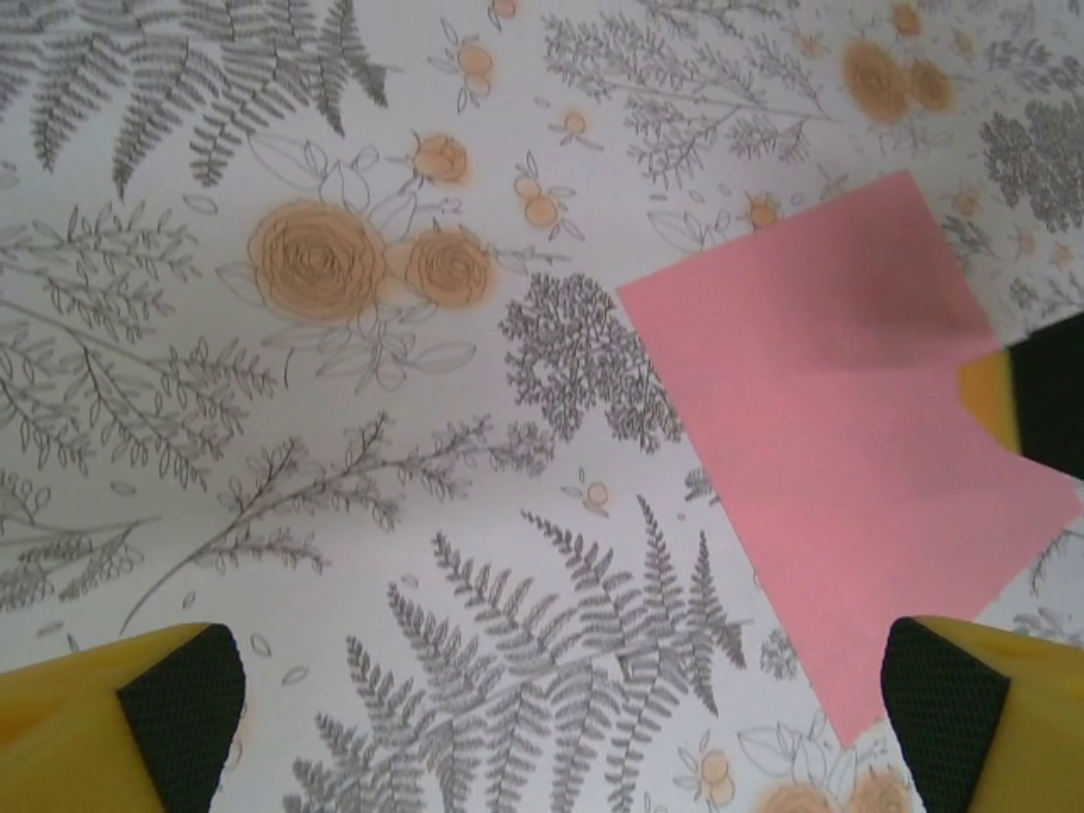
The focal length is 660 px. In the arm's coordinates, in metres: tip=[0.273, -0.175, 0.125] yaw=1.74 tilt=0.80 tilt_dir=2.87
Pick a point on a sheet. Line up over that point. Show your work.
Sheet: pixel (830, 441)
Where the gripper would land: (405, 615)
Error right in the image ≈ 0.169 m
Error up in the image ≈ 0.063 m
Image right, in the arm's axes = (cos(yaw), sin(yaw)) = (cos(1.74), sin(1.74)) = (-0.168, 0.986)
Image up, in the arm's axes = (-sin(yaw), cos(yaw)) = (-0.986, -0.168)
Move = error right × image right + error up × image up = 0.169 × (-0.168, 0.986) + 0.063 × (-0.986, -0.168) = (-0.091, 0.156) m
Goal = tip + move = (0.273, -0.175) + (-0.091, 0.156) = (0.182, -0.019) m
Distance to move = √((-0.091)² + 0.156²) = 0.181 m
Already lined up (within 0.02 m)? 0.181 ≥ 0.02, so no
